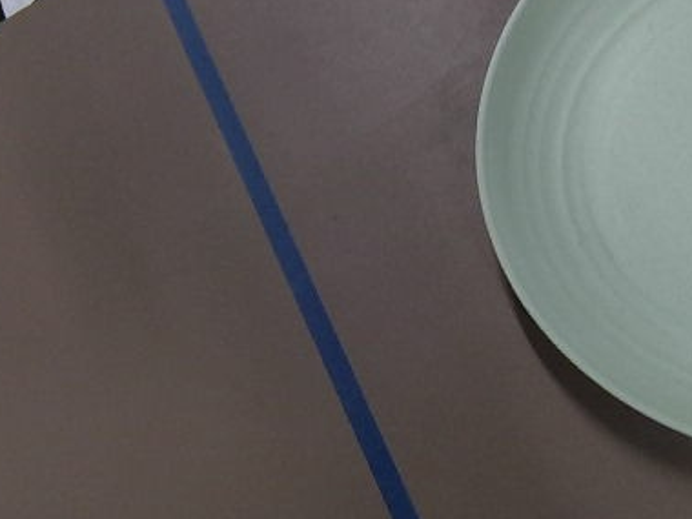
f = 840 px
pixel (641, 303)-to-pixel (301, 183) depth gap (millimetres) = 55
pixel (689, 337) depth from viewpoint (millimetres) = 306
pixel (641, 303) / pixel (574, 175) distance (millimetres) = 56
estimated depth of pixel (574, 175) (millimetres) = 328
